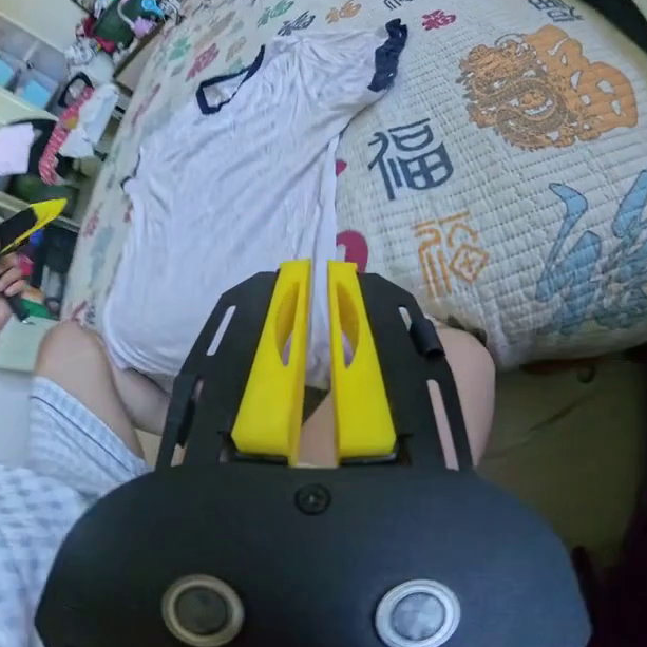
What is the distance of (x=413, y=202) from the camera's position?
0.20m

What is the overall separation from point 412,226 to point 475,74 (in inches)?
6.43

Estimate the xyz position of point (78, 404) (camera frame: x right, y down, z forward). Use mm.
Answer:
(-349, 133, 339)

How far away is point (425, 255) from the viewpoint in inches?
7.68

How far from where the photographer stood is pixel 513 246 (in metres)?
0.17

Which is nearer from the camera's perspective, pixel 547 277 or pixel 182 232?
pixel 547 277

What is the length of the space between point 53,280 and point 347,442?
264.2 centimetres

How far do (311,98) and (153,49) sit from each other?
5.050 feet

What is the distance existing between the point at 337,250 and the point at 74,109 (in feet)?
5.52

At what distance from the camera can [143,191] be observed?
43.8 cm

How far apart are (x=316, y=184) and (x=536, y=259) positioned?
192 millimetres

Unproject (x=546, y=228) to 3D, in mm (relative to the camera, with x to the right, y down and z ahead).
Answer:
(149, -56, 157)

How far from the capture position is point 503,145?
0.17 m

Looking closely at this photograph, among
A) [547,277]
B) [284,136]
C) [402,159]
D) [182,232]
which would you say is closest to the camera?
[547,277]

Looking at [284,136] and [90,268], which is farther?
[90,268]

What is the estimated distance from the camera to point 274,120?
0.29 metres

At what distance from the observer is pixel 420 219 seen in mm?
200

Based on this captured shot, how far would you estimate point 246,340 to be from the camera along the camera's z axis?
0.08 m

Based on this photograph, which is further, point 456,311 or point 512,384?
point 512,384

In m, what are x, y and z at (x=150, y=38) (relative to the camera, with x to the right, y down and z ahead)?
(-0.888, -1.375, 0.865)

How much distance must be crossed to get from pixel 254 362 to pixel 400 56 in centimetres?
32.8

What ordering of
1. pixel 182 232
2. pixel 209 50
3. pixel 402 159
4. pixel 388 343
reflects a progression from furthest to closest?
pixel 209 50 > pixel 182 232 > pixel 402 159 > pixel 388 343

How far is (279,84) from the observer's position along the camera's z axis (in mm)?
297
